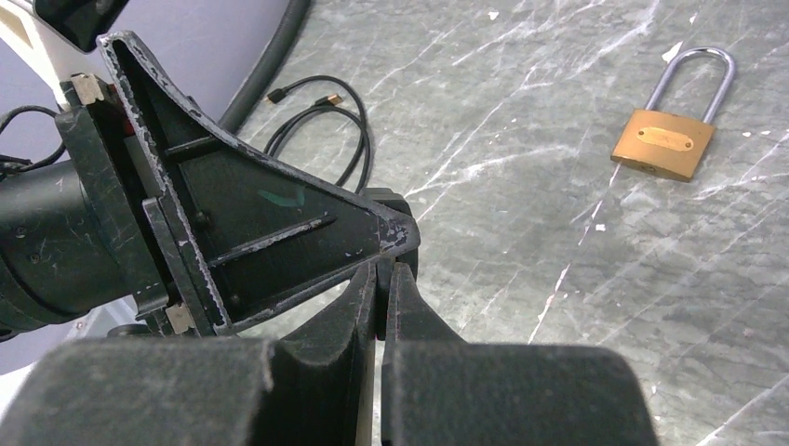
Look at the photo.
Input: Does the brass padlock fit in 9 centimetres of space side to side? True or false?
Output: true
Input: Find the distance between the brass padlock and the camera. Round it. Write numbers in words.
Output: thirty centimetres
